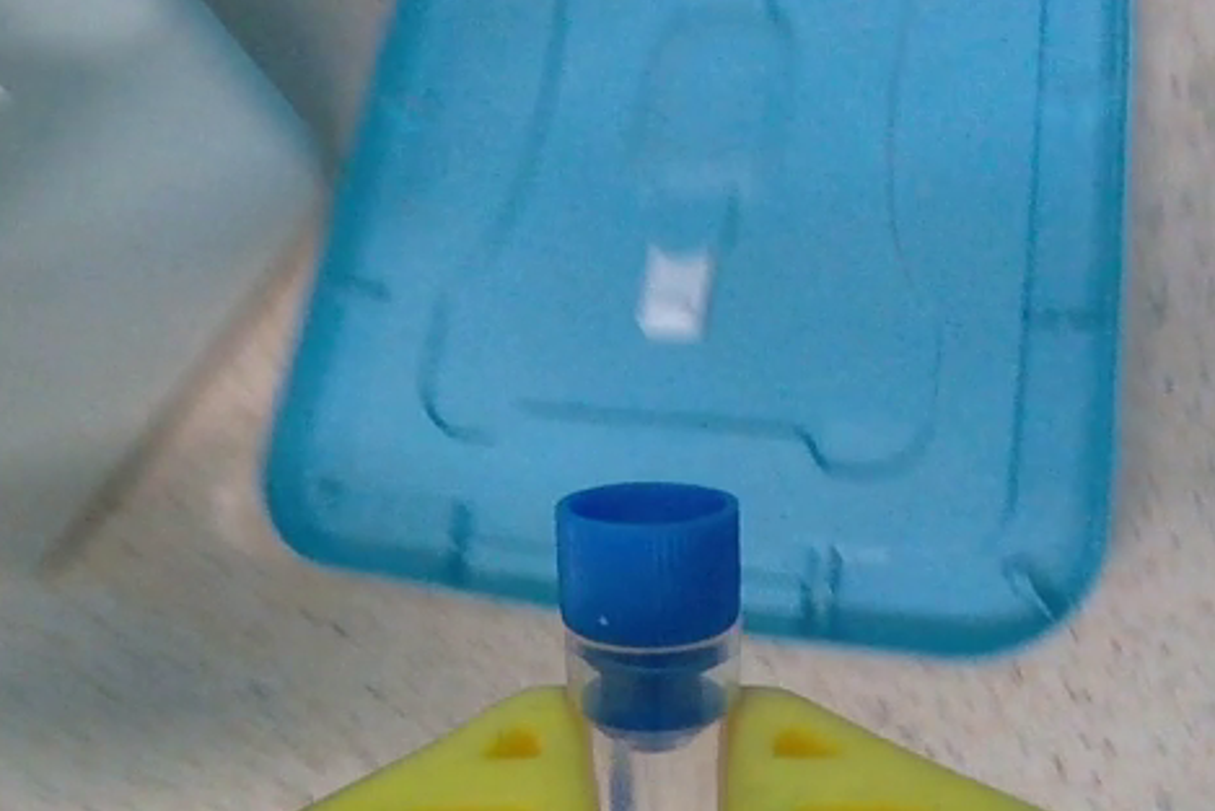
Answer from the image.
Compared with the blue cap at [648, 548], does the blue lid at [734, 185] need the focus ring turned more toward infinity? yes
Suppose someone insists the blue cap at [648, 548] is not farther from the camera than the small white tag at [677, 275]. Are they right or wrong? right
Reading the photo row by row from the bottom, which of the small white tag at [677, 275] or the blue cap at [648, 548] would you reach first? the blue cap
